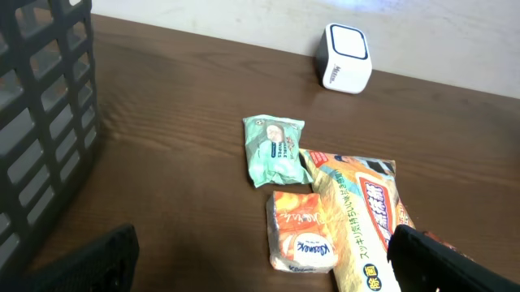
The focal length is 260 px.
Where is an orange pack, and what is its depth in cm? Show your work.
Position in the image: (298, 234)
Edge pixels: (299, 194), (304, 272)
Size in pixels = √((304 - 299)² + (272 - 194)²) = 78 px
Physical size ≈ 7.2 cm
Depth = focal length × physical size / size in pixels = 260 × 7.2 / 78 = 24.0 cm
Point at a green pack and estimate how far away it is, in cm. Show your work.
Position in the image: (273, 133)
Edge pixels: (246, 152), (298, 147)
Size in pixels = √((298 - 246)² + (152 - 147)²) = 52 px
Physical size ≈ 6.1 cm
Depth = focal length × physical size / size in pixels = 260 × 6.1 / 52 = 30.5 cm
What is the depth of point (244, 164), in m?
0.316
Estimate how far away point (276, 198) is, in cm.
26.1
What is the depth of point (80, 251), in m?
0.070
